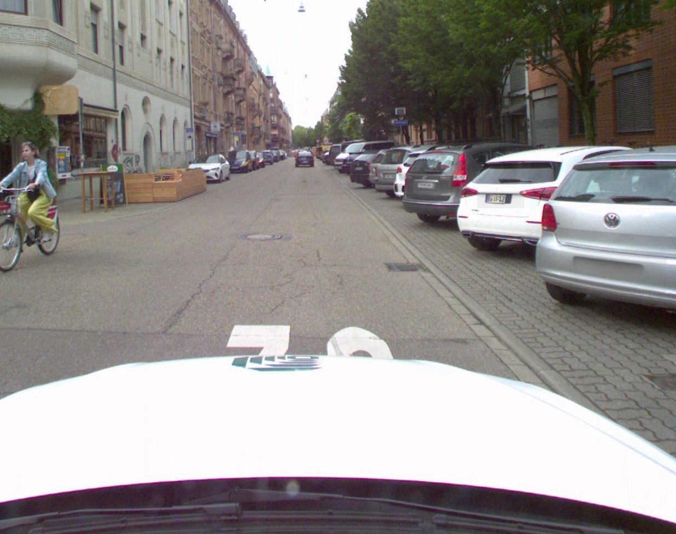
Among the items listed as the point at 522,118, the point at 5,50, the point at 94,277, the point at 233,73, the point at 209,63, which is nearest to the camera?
the point at 94,277

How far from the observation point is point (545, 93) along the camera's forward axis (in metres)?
26.9

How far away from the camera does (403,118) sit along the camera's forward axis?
35517 millimetres

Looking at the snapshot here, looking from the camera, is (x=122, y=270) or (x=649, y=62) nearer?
(x=122, y=270)

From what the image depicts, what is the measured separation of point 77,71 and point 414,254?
597 inches

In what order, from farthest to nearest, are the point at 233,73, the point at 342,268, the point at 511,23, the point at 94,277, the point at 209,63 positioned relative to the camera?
the point at 233,73, the point at 209,63, the point at 511,23, the point at 342,268, the point at 94,277

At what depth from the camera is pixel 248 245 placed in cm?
867

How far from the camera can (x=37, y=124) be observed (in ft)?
46.8

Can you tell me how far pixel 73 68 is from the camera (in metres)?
15.4

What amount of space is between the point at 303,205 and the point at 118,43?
43.5ft

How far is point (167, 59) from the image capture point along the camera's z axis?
29.2 metres

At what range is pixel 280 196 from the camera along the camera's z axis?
708 inches

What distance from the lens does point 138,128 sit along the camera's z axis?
79.3 ft

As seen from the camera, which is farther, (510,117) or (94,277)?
(510,117)

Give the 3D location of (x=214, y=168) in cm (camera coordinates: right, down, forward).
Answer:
(-612, -463, 2521)

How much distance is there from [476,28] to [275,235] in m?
10.8

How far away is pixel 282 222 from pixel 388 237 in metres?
2.73

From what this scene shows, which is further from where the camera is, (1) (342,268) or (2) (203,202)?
(2) (203,202)

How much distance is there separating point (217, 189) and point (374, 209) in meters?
10.0

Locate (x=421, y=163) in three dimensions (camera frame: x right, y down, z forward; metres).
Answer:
(1.61, -2.01, 10.62)

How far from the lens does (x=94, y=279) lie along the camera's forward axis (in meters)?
6.33

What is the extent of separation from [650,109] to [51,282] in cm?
2012

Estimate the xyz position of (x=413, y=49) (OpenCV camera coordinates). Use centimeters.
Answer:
(350, -995, 2414)
